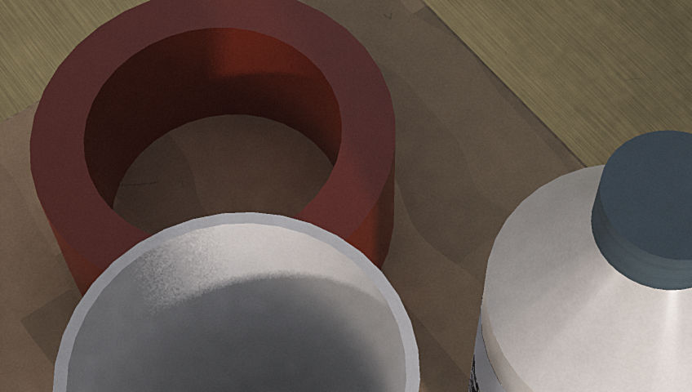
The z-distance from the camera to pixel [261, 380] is 37.7 cm.
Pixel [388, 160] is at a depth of 39.0 cm.
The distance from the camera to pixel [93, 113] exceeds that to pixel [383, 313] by 9.2 cm.
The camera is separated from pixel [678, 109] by 120.4 cm.
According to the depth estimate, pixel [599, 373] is 28.6 cm from the camera.
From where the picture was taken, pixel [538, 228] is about 30.1 cm away.
